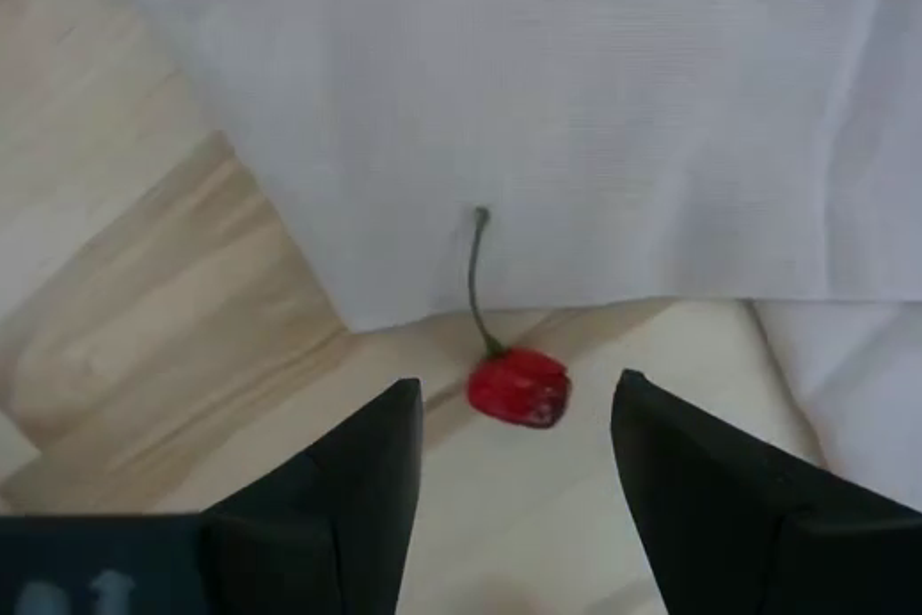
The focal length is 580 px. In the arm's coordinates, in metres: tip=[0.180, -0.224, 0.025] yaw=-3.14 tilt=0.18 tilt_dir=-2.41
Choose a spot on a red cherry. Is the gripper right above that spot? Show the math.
Red cherry: pixel (519, 388)
Spot straight below the gripper: (481, 344)
Error right in the image ≈ 0.008 m
Error up in the image ≈ -0.009 m
Image right, in the arm's axes = (cos(yaw), sin(yaw)) = (cos(-3.14), sin(-3.14)) = (-1.000, -0.002)
Image up, in the arm's axes = (-sin(yaw), cos(yaw)) = (0.002, -1.000)
Move = error right × image right + error up × image up = 0.008 × (-1.000, -0.002) + (-0.009) × (0.002, -1.000) = (-0.008, 0.009) m
Goal = tip + move = (0.180, -0.224) + (-0.008, 0.009) = (0.172, -0.215) m
Distance to move = √((-0.008)² + 0.009²) = 0.012 m
Lined up (within 0.02 m)? 0.012 < 0.02, so yes
